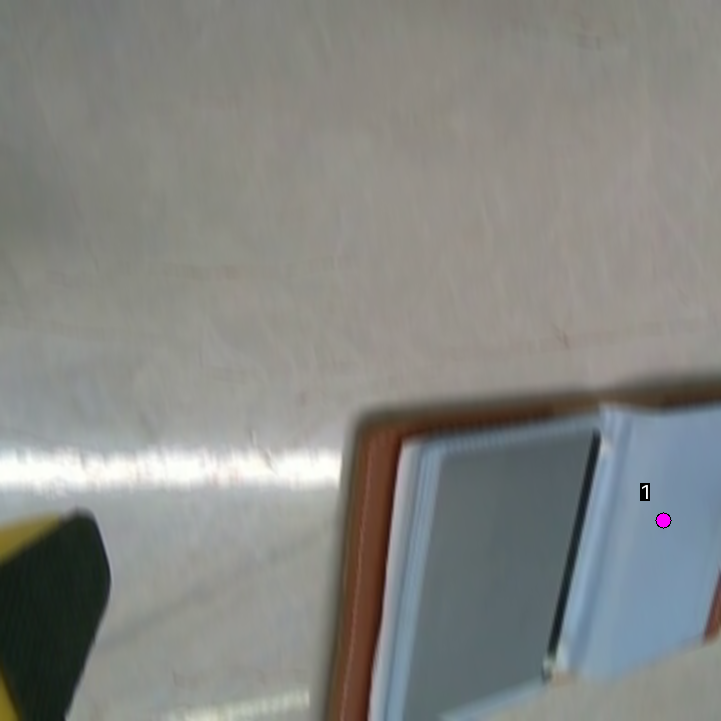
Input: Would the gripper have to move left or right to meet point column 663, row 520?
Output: Right!
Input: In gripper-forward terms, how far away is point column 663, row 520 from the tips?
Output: Still 10.5 cm.
